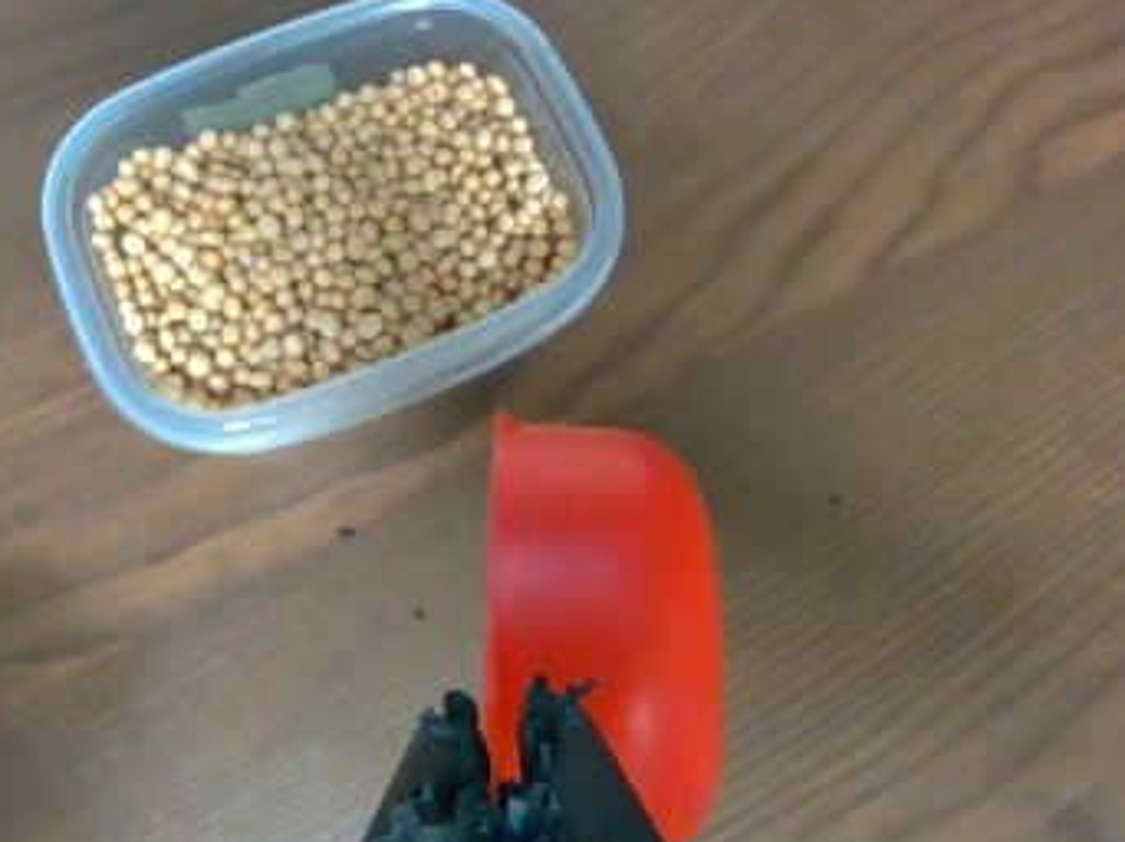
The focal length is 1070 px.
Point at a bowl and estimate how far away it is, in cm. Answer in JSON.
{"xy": [277, 70], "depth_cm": 32.6}
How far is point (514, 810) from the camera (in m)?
0.080
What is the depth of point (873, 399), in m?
0.368
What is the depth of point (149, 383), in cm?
29.6
